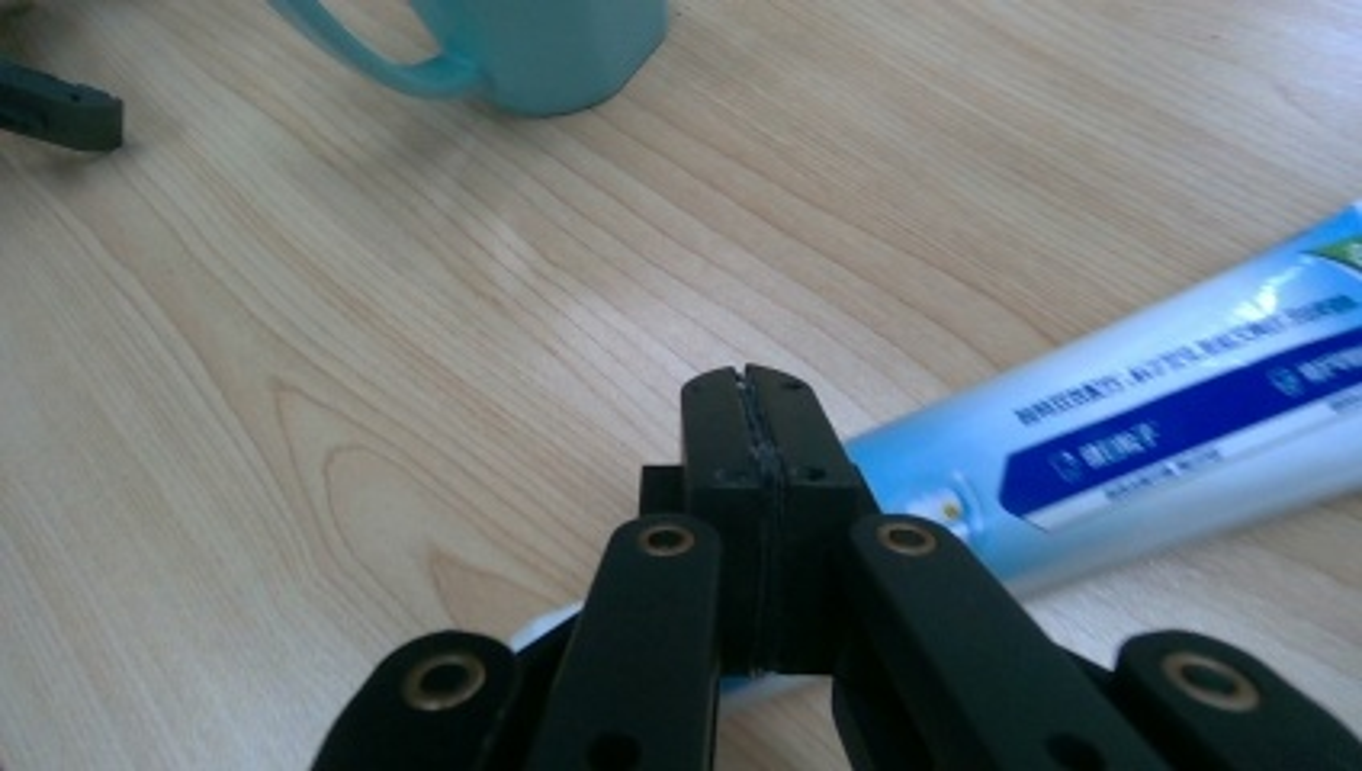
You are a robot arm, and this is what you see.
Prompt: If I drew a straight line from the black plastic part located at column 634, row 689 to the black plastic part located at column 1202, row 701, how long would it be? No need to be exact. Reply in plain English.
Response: I'd say 0.05 metres.

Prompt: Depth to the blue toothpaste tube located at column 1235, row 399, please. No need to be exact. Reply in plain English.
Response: Looks like 0.13 metres.

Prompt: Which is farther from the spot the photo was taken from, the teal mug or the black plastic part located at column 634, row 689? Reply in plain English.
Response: The teal mug.

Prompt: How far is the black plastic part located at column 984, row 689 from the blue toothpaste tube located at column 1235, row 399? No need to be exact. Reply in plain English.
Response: Roughly 0.10 metres in a straight line.

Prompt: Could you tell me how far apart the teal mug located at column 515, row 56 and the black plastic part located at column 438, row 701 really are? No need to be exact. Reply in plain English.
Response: They're about 0.18 metres apart.

